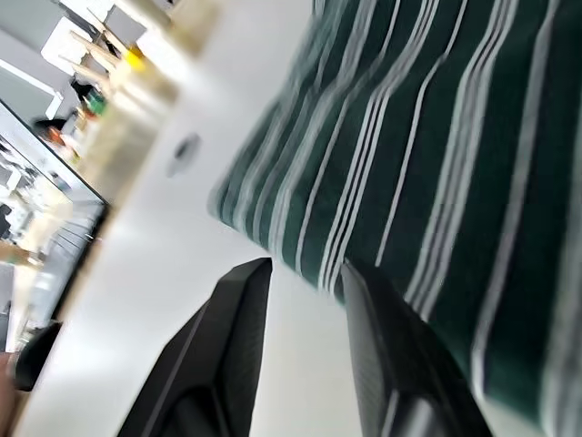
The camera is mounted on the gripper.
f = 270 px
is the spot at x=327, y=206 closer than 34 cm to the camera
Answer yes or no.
Yes.
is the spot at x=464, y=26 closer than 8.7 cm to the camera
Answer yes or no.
No.
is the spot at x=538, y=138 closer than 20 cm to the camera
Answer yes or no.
Yes.
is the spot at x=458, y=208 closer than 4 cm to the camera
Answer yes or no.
No.
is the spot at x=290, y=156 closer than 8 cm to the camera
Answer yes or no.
No.
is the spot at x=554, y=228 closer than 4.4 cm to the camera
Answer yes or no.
No.
